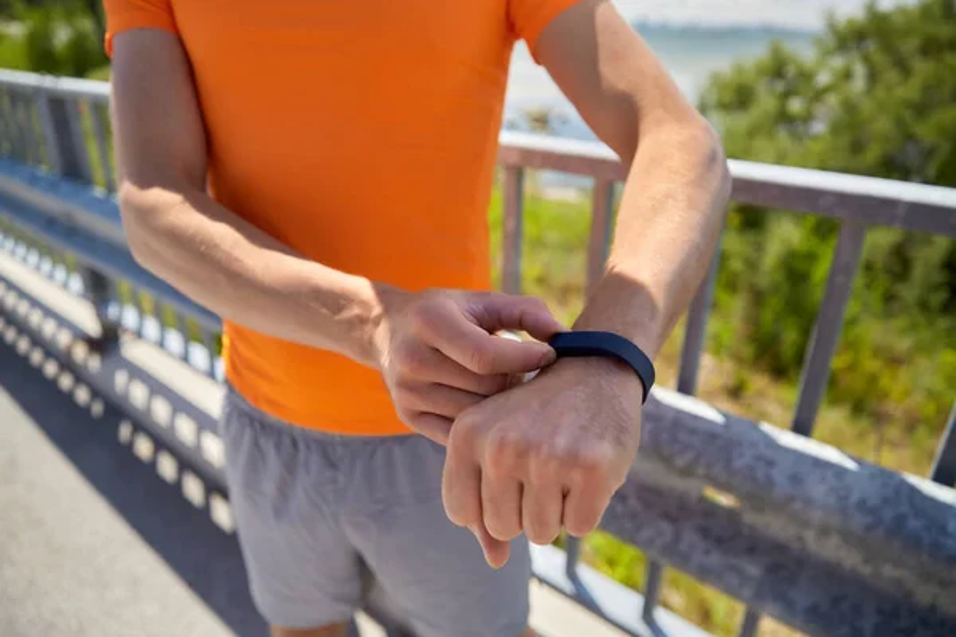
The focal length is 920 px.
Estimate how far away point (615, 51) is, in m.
0.61
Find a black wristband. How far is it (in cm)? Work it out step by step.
Pixel: (606, 351)
Edge pixels: (556, 335), (655, 375)
Span in the image = sqrt((655 - 556)**2 + (375 - 335)**2) = 107 px
Real span ~ 5.8 cm
Depth = focal length * real span / span in the image = 920 * 5.8 / 107 = 49.9 cm
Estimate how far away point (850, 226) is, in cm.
73.6
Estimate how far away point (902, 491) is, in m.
0.68
